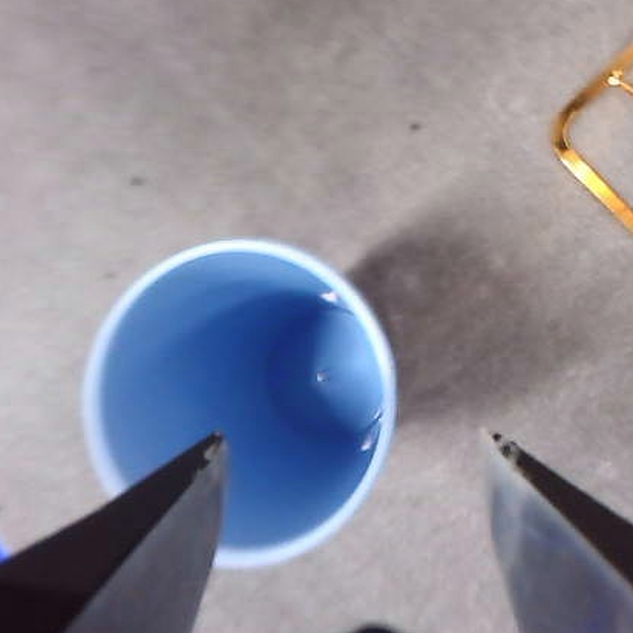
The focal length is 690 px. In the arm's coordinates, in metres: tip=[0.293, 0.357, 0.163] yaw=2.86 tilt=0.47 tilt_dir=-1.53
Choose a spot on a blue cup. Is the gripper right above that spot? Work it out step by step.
Blue cup: pixel (242, 339)
Spot straight below the gripper: (392, 431)
Gap right in the image ≈ -0.065 m
Gap up in the image ≈ 0.026 m
Image right, in the arm's axes = (cos(yaw), sin(yaw)) = (cos(2.86), sin(2.86)) = (-0.961, 0.278)
Image up, in the arm's axes = (-sin(yaw), cos(yaw)) = (-0.278, -0.961)
Move = gap right * image right + gap up * image up = -0.065 * (-0.961, 0.278) + 0.026 * (-0.278, -0.961) = (0.055, -0.043) m
Goal = tip + move = (0.293, 0.357) + (0.055, -0.043) = (0.348, 0.314) m
Length of the move = sqrt(0.055^2 + (-0.043)^2) = 0.070 m
Lined up (within 0.02 m)? 0.070 >= 0.02, so no
